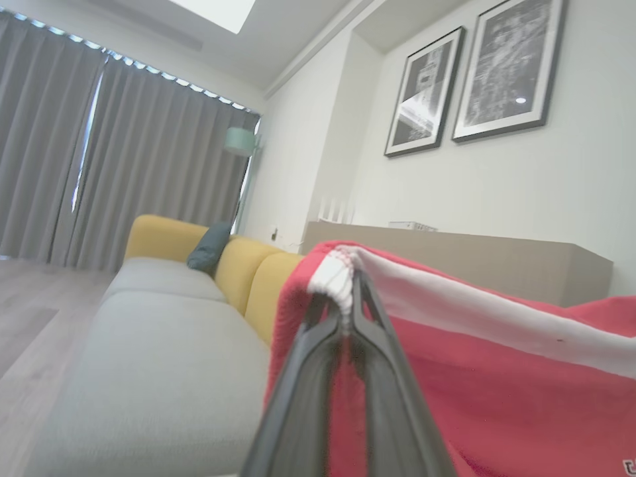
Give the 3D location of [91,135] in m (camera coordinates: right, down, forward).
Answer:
(-2.154, -0.980, 3.217)

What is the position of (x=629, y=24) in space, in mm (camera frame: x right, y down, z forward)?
(951, -662, 893)

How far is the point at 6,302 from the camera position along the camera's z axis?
191.3 centimetres

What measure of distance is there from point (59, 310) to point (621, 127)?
2802 mm

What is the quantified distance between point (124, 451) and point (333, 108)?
2.018 metres

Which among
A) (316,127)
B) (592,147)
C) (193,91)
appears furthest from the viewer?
(193,91)

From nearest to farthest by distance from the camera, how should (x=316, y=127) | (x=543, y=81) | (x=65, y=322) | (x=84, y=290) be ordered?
1. (x=543, y=81)
2. (x=65, y=322)
3. (x=316, y=127)
4. (x=84, y=290)

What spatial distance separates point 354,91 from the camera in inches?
85.14

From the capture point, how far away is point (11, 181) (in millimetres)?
2968

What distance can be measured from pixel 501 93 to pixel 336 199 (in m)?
1.127

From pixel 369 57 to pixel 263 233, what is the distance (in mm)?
1545

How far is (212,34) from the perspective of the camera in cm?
306.7

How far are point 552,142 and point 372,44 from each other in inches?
61.37

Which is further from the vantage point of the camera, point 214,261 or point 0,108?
point 0,108

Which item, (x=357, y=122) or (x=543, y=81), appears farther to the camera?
(x=357, y=122)

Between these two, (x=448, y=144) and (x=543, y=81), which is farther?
(x=448, y=144)

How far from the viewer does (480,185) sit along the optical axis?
4.173 ft

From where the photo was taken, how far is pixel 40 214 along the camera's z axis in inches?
121.03

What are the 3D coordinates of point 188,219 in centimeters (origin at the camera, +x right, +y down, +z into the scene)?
(-140.6, -20.4, 364.9)

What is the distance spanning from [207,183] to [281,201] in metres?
1.500

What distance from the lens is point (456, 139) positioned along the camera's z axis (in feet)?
4.661

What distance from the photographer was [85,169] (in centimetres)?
321.7

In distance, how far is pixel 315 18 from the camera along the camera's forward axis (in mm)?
2462
